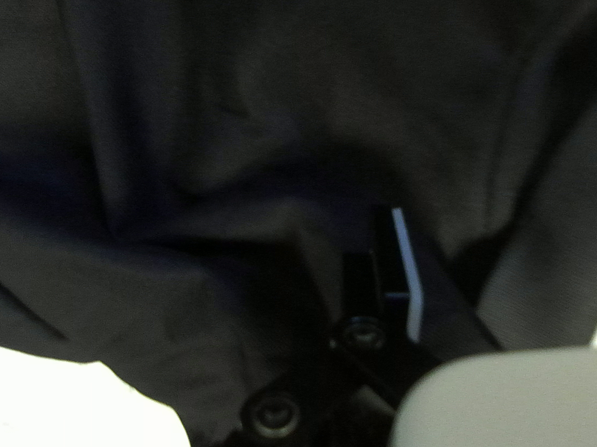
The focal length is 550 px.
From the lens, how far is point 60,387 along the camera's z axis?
1.065 ft

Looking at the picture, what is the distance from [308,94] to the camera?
6.95 inches

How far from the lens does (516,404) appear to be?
0.241 ft

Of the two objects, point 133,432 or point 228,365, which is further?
point 133,432

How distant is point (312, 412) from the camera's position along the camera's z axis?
0.10 metres

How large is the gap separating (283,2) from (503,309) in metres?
0.12

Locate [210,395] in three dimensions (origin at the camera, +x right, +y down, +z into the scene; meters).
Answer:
(-0.033, 0.065, 0.217)

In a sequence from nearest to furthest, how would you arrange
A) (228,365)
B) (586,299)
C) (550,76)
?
(550,76), (586,299), (228,365)

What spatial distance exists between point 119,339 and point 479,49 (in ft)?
0.53

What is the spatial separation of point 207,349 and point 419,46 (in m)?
0.12

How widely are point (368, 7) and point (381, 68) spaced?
0.057ft

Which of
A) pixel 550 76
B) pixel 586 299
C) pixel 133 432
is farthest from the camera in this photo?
pixel 133 432

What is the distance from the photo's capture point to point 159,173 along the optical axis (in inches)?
8.19

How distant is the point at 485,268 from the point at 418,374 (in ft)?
0.34

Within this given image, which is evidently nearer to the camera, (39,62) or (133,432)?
(39,62)

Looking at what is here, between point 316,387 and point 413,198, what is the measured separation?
0.322 feet

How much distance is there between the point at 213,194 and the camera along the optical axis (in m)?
0.20

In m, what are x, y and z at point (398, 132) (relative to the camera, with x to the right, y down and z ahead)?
(0.031, -0.028, 0.177)

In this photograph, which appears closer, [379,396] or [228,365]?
[379,396]

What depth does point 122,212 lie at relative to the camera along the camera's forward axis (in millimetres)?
207

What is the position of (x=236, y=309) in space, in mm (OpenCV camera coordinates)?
(-20, 29, 191)

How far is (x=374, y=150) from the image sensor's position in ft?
0.59

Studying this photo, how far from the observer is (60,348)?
0.787ft
